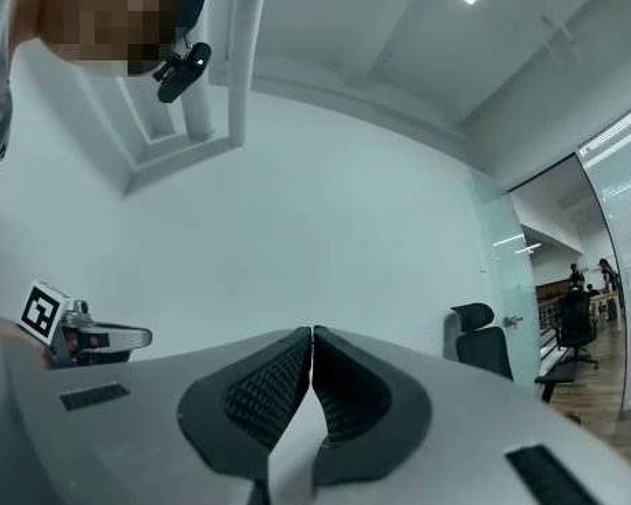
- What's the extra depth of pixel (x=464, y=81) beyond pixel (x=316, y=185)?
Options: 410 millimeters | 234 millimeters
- 410 millimeters
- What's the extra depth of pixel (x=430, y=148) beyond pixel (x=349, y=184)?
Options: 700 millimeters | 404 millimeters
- 404 millimeters
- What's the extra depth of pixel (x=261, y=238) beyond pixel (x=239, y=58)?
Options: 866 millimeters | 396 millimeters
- 396 millimeters
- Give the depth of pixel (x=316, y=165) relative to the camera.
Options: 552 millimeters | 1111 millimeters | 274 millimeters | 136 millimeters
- 1111 millimeters
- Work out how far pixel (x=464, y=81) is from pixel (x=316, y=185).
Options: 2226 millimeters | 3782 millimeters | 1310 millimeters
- 2226 millimeters
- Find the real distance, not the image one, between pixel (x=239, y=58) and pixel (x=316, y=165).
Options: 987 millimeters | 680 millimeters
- 680 millimeters
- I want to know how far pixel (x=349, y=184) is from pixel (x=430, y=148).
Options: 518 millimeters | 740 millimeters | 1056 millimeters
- 1056 millimeters
